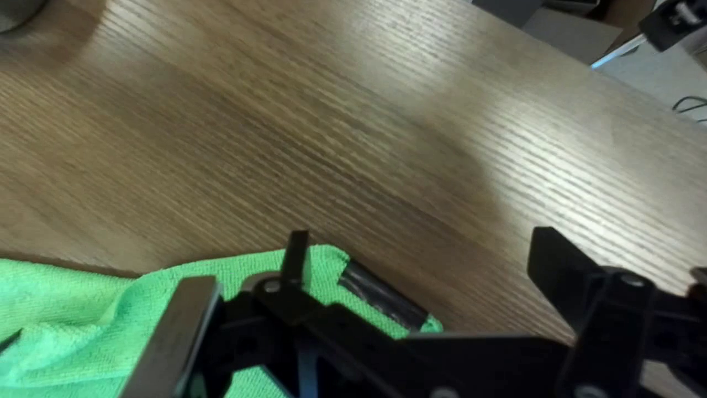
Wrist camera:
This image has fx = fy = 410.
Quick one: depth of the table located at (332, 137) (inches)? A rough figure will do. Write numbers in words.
Nine inches

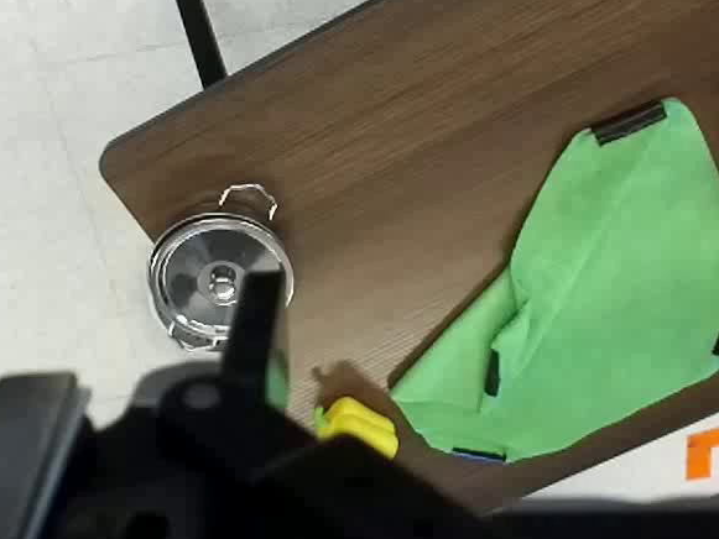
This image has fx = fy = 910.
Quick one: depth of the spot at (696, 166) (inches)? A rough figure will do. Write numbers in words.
Twenty-seven inches

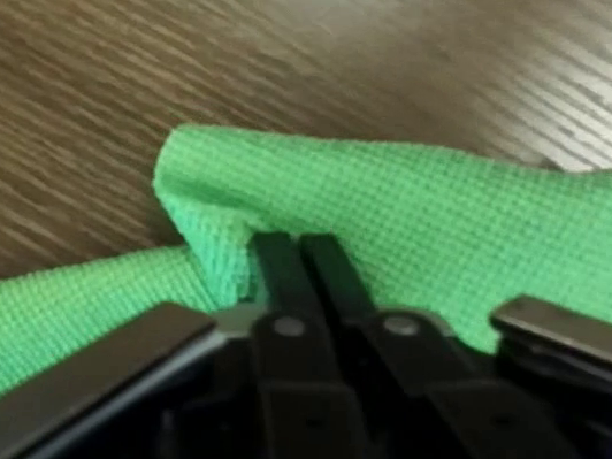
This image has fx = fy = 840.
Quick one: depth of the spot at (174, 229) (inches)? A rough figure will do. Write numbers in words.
Seven inches

